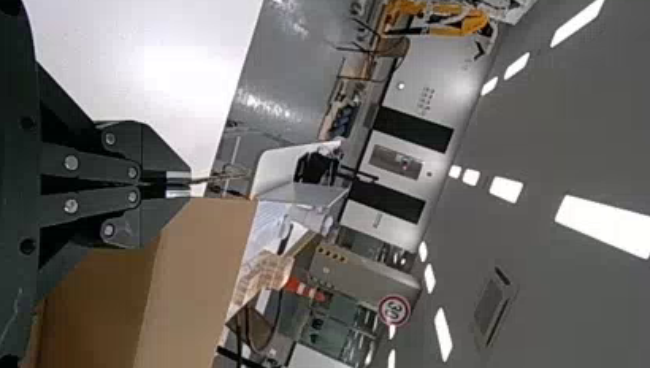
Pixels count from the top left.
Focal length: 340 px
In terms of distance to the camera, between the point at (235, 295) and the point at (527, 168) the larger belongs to the point at (527, 168).
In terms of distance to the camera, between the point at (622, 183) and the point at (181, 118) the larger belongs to the point at (622, 183).
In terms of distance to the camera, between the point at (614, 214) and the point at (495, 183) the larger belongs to the point at (495, 183).
